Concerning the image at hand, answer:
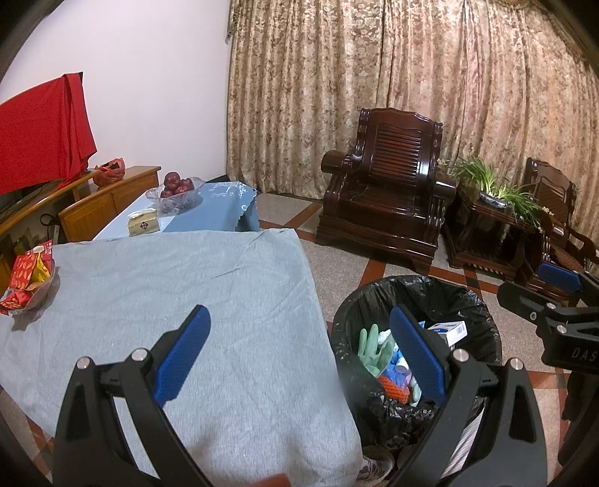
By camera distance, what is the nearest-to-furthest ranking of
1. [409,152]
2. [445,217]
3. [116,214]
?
[116,214] < [409,152] < [445,217]

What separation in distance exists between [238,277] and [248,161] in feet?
7.436

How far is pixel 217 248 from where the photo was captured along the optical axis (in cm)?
60.4

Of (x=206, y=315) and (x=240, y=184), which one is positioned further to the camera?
(x=240, y=184)

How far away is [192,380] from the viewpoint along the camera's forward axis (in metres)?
0.288

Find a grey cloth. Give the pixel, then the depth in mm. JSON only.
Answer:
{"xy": [168, 284], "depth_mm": 473}

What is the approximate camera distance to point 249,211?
1.248m

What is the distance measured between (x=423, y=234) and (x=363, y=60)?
1.591 metres

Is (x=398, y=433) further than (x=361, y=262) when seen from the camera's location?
No

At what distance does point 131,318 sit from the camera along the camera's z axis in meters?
0.373

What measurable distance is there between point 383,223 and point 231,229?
89.9 cm

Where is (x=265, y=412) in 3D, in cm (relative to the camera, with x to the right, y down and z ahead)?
(-5.0, 23.1, 25.7)

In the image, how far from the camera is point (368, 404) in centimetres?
24.1

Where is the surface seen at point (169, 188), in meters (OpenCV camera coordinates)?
(-0.536, -0.232, 0.803)

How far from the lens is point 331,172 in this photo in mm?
1392

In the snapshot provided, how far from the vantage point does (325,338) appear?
34.7cm

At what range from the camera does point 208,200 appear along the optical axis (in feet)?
3.069

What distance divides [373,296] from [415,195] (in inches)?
58.54

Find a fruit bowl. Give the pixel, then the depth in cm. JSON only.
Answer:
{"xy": [175, 191], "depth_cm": 81.3}

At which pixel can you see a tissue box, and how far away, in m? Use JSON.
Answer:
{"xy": [143, 222], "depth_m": 0.647}
